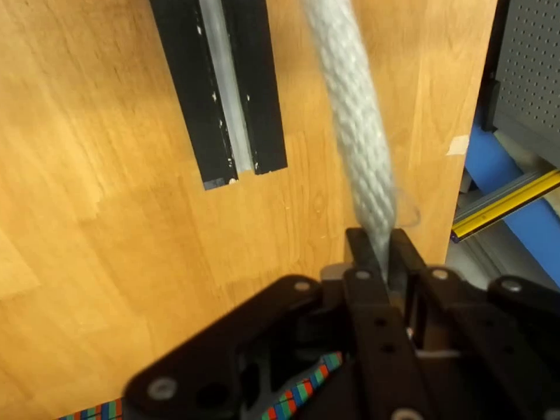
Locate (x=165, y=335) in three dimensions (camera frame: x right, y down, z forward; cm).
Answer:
(-13.1, 14.6, 50.2)

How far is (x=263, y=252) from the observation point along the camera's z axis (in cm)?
46.9

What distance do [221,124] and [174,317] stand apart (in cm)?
27.1

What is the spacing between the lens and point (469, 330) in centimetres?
9.2

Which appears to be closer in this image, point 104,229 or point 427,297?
point 427,297

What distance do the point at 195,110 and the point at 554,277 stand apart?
39.96 inches

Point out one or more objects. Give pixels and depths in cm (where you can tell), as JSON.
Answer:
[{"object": "groove", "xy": [229, 87], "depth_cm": 29.3}, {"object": "rope", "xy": [360, 117]}]

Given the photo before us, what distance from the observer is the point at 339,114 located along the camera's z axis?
0.484 ft

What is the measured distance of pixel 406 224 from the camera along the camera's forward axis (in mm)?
492

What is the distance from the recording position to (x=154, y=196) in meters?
0.390

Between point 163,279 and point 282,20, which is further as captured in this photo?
point 163,279

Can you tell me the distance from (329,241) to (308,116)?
162 millimetres

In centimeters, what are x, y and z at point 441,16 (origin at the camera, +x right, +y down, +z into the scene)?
(14.0, -16.8, 36.5)

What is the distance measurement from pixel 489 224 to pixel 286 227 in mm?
796

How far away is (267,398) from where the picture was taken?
0.345ft

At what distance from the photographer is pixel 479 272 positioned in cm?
107.0

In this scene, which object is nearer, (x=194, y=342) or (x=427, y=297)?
(x=194, y=342)

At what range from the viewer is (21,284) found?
40.7cm
